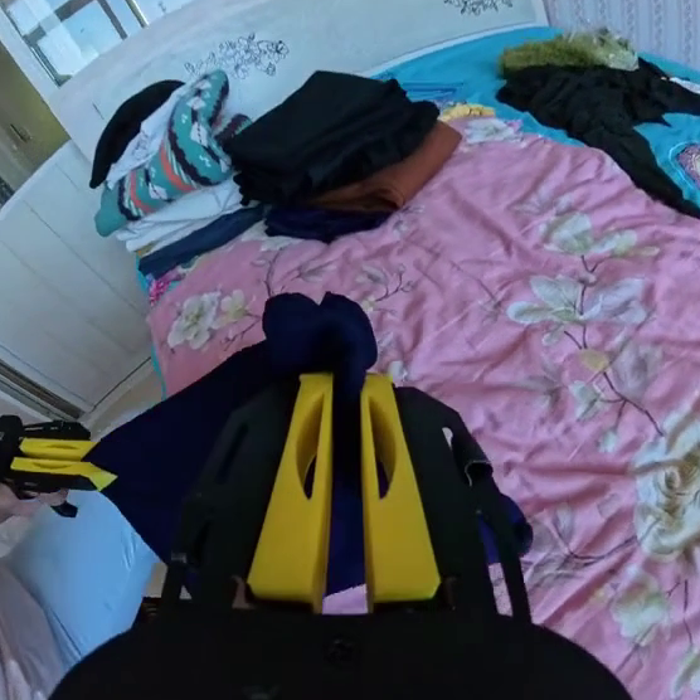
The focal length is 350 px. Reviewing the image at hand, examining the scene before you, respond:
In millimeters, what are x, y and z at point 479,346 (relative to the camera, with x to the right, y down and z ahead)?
(150, -5, 396)

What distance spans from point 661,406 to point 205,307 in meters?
0.678

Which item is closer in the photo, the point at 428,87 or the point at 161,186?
the point at 161,186

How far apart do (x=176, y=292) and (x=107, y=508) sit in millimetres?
436

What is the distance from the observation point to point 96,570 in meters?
0.332

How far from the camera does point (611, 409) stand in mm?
311

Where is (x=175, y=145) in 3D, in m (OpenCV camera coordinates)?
(-0.298, -0.358, 0.514)

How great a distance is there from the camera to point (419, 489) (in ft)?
0.246

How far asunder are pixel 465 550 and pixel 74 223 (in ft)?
4.859

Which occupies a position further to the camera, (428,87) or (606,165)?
(428,87)

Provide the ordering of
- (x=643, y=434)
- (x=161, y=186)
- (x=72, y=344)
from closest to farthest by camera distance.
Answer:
1. (x=643, y=434)
2. (x=161, y=186)
3. (x=72, y=344)

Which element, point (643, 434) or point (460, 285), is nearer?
point (643, 434)

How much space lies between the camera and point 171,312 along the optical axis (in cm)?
64.0

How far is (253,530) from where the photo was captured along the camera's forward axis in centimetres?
6.6

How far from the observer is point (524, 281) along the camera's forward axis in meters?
0.423

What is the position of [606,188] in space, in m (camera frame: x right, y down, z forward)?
(0.422, -0.274, 0.463)

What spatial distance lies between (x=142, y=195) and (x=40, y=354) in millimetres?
1206

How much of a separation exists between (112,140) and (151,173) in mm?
125

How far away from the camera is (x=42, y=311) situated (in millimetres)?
1123

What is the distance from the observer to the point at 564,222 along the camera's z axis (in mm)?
451

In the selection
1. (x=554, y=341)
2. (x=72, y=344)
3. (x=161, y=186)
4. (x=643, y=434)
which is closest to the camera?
(x=643, y=434)

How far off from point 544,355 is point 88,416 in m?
1.985

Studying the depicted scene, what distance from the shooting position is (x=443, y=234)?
1.668 ft
